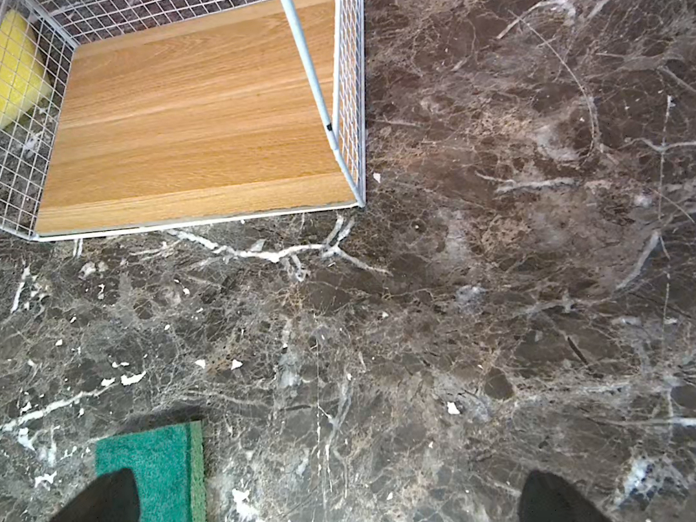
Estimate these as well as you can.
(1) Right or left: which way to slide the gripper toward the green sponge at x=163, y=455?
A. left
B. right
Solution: A
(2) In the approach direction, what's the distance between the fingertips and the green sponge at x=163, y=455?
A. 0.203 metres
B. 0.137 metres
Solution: B
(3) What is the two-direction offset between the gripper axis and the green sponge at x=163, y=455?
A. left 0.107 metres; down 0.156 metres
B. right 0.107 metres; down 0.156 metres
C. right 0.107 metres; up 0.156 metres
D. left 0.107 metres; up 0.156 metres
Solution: A
